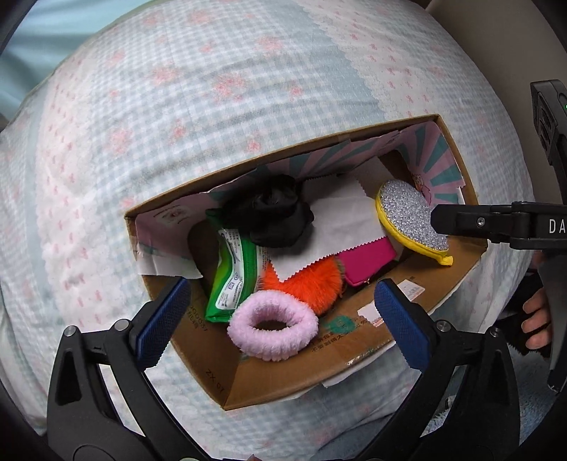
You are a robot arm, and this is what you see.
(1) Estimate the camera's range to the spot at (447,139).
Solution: 17.6 cm
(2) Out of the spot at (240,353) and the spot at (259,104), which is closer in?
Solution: the spot at (240,353)
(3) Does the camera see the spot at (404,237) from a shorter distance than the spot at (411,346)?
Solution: no
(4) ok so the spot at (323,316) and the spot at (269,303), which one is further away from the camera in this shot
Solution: the spot at (323,316)
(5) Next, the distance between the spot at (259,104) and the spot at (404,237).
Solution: 22.4 cm
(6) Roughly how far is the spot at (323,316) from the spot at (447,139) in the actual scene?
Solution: 23.5 cm
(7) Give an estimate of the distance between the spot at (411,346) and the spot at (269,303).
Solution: 11.7 cm
